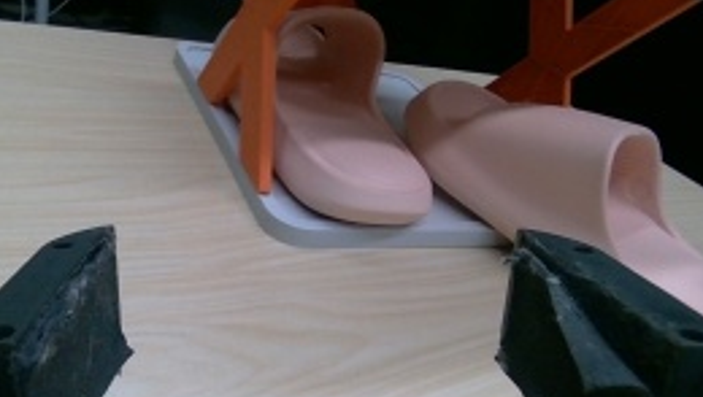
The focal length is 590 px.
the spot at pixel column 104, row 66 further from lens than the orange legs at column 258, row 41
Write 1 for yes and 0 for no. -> 1
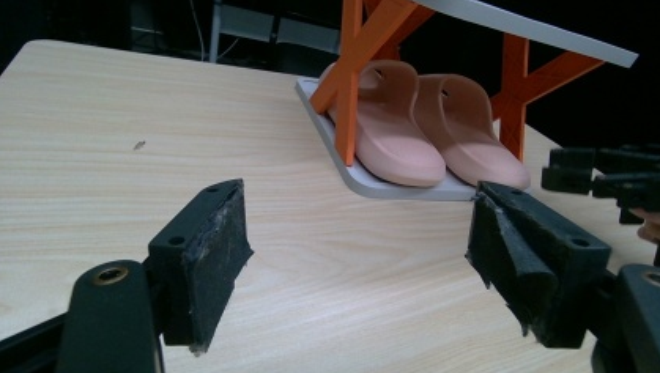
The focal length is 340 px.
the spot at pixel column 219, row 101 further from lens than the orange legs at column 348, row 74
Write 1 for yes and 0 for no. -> 1
